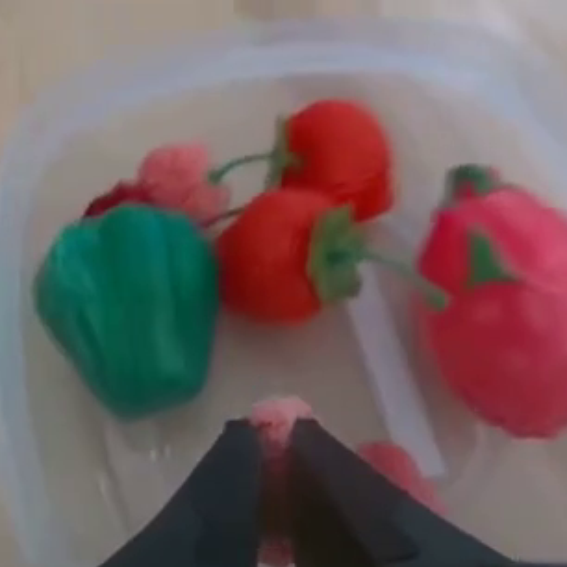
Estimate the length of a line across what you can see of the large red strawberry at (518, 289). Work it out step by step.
Physical size ≈ 5.6 cm
Endpoints: (474, 411), (548, 207)
Size in the image = √((548 − 474)² + (411 − 207)²) = 217 px
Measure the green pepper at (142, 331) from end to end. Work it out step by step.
Physical size ≈ 5.1 cm
Endpoints: (100, 217), (171, 406)
Size in the image = √((171 − 100)² + (406 − 217)²) = 202 px
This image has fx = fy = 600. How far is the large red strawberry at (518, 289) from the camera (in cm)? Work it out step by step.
Depth = focal length × physical size ÷ size in the image = 600 × 5.6 ÷ 217 = 15.5 cm
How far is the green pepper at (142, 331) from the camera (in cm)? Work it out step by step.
Depth = focal length × physical size ÷ size in the image = 600 × 5.1 ÷ 202 = 15.1 cm
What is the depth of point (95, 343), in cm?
14.6
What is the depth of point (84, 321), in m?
0.147
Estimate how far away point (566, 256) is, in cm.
14.7
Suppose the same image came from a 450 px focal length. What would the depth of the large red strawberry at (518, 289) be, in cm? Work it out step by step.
Depth = focal length × physical size ÷ size in the image = 450 × 5.6 ÷ 217 = 11.6 cm
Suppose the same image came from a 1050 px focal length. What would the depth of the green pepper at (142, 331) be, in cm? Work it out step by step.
Depth = focal length × physical size ÷ size in the image = 1050 × 5.1 ÷ 202 = 26.5 cm
